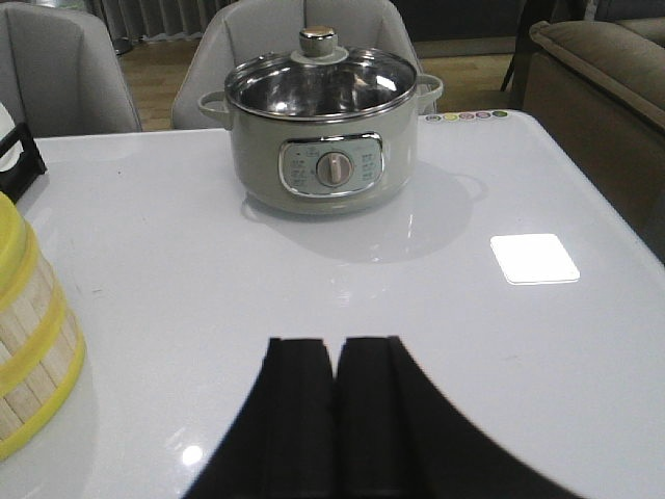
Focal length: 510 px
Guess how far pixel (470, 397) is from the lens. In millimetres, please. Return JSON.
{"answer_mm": 422}
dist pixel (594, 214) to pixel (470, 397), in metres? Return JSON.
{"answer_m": 0.331}
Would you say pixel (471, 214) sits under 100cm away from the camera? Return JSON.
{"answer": true}
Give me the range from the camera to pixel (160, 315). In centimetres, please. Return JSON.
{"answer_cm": 51.6}
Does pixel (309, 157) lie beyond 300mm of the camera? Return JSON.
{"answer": true}
